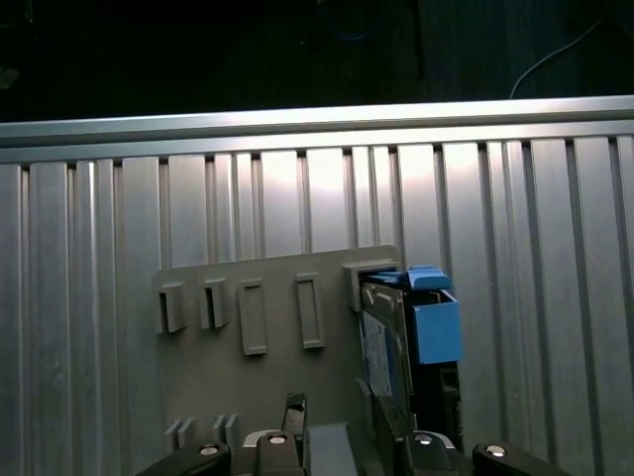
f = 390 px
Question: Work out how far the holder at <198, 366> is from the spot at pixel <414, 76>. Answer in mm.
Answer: It's about 1068 mm.

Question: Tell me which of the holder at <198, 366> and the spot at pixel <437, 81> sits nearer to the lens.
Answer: It looks like the holder at <198, 366> is nearer.

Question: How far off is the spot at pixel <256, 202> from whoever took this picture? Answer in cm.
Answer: The camera is 33.8 cm from the spot at pixel <256, 202>.

